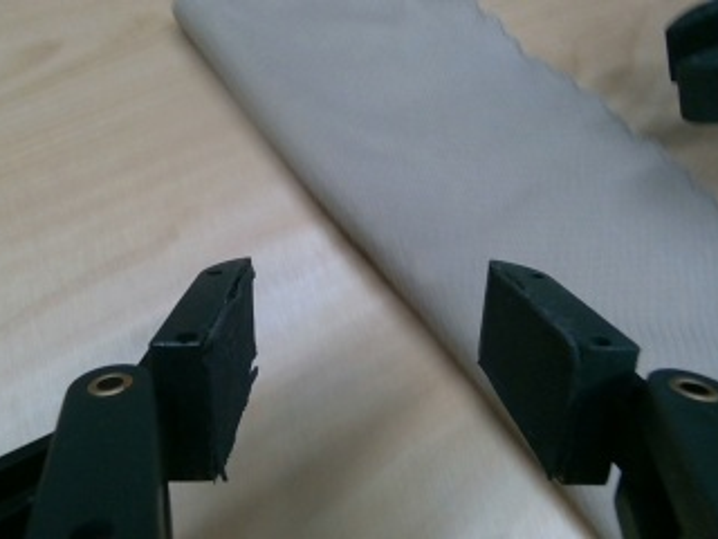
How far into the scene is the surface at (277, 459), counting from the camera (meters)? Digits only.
0.115

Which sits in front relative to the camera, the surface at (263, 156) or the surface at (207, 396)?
surface at (207, 396)

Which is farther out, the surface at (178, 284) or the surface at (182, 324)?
surface at (178, 284)

